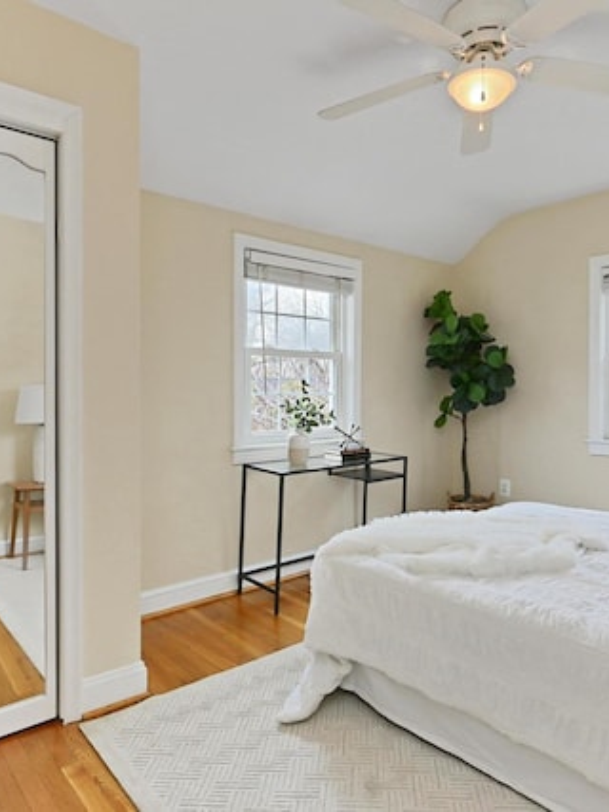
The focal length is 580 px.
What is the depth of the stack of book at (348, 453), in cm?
371.7
